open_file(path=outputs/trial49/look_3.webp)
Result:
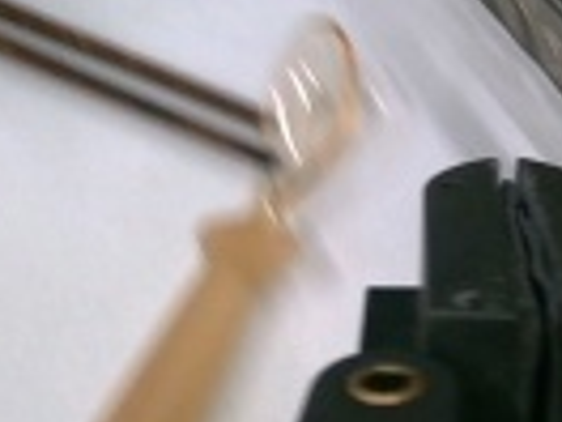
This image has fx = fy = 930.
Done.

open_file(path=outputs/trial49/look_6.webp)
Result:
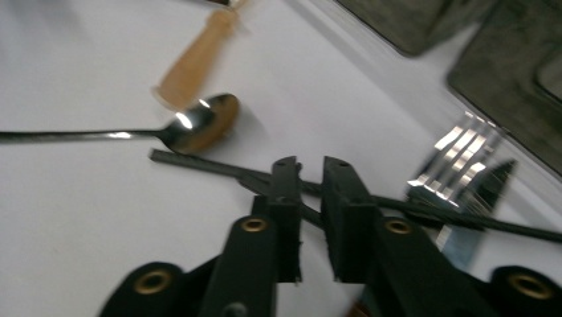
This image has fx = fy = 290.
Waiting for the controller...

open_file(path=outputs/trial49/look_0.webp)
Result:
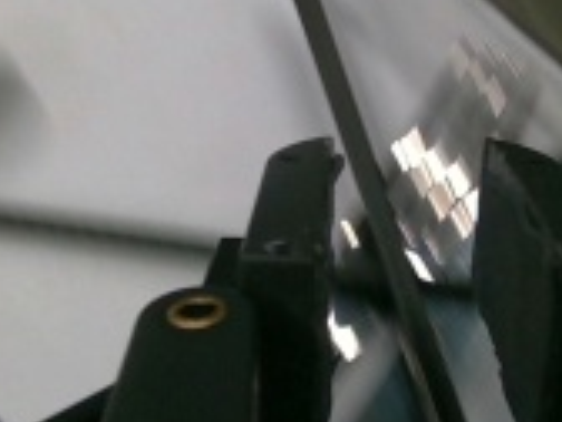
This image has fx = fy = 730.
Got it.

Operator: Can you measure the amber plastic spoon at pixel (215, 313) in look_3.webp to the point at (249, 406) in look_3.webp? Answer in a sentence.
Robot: The distance is about 2.1 centimetres.
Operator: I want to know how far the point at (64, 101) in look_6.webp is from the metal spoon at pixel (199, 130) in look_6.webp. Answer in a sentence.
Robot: I get 10.3 centimetres.
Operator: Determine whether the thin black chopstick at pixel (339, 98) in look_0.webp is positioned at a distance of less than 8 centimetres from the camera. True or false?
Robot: false
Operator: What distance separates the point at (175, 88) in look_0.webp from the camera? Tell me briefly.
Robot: 17.9 centimetres or so.
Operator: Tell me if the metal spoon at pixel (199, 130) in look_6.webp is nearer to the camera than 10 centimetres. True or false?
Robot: false
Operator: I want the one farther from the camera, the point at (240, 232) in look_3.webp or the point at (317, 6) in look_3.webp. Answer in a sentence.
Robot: The point at (317, 6) in look_3.webp is more distant.
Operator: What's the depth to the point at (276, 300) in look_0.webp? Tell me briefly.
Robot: Roughly 7.5 centimetres from the viewpoint.
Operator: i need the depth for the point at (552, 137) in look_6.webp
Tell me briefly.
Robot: 13.4 centimetres from the camera.
